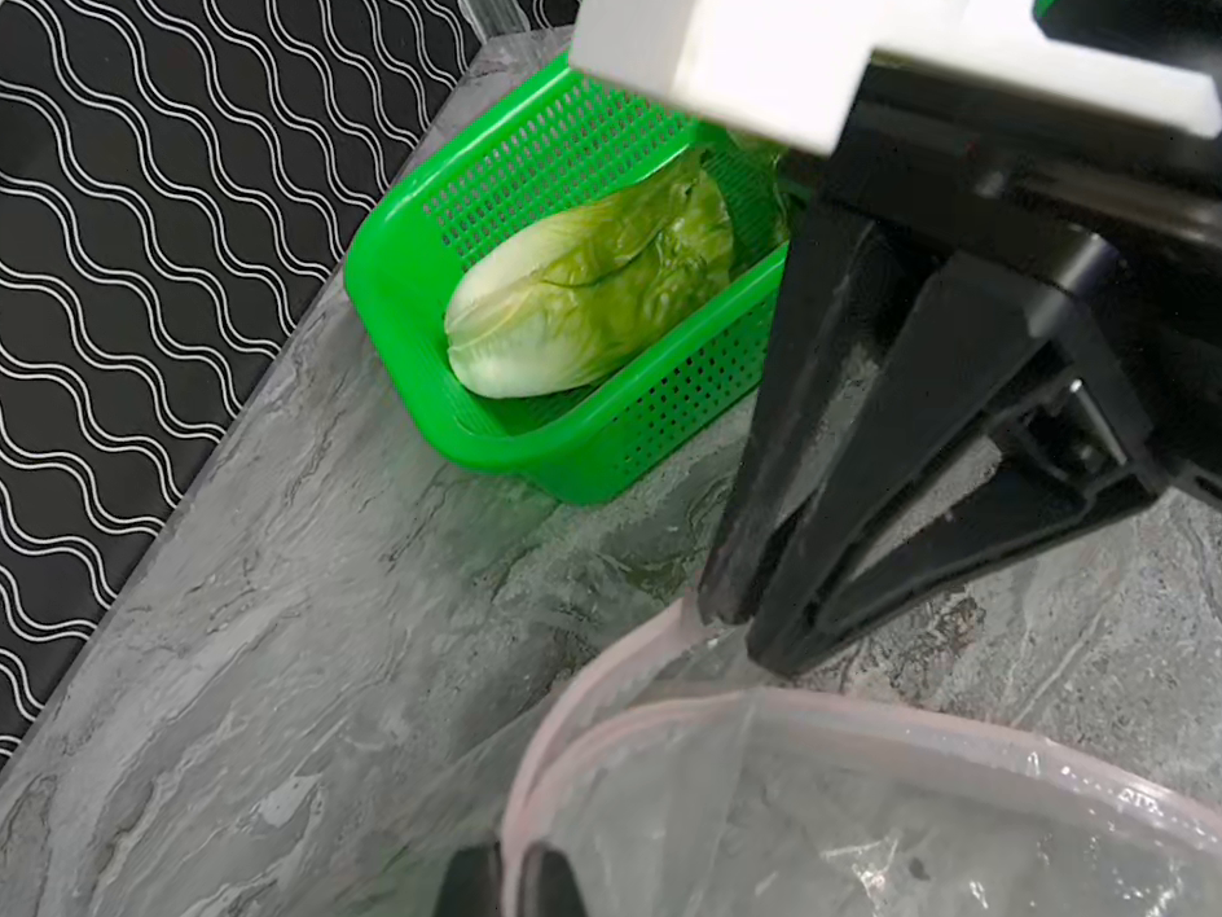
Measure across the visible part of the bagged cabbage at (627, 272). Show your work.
Physical size ≈ 17.0 cm
Edges: (449, 357), (730, 224)
Apparent size = √((730 - 449)² + (357 - 224)²) = 311 px
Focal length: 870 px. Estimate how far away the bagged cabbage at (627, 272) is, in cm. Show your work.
Depth = focal length × physical size / apparent size = 870 × 17.0 / 311 = 47.6 cm
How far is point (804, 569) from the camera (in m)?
0.168
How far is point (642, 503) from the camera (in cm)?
46.4
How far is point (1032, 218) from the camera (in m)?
0.142
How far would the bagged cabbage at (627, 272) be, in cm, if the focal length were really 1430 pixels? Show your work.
Depth = focal length × physical size / apparent size = 1430 × 17.0 / 311 = 78.2 cm
